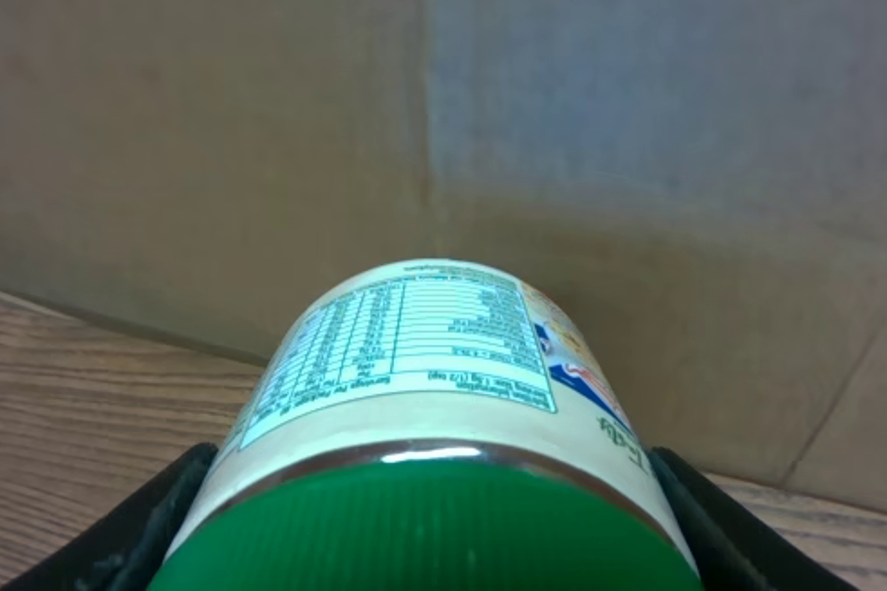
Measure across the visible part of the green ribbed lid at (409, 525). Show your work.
Physical size: about 4.9 cm
Edges: (202, 526), (643, 524)
Size in pixels = sqrt((643 - 202)^2 + (526 - 524)^2) = 441 px
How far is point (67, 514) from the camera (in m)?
0.243
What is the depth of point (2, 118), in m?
0.240
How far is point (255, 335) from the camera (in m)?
0.287
